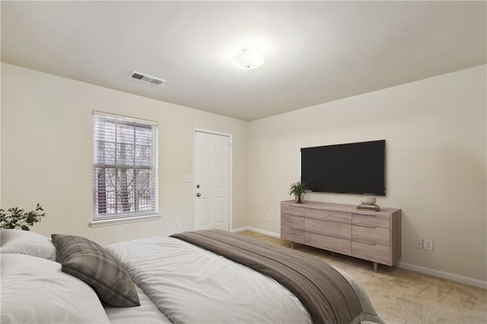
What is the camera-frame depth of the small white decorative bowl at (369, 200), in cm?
331.4
